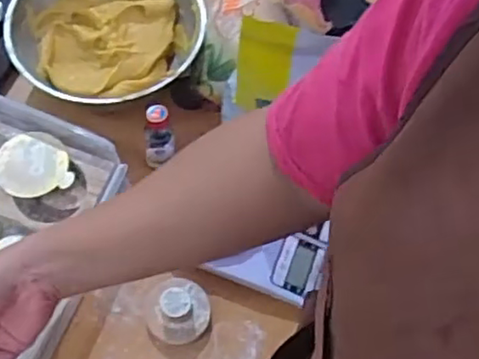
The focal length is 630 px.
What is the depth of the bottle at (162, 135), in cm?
66.5
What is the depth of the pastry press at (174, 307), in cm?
61.3
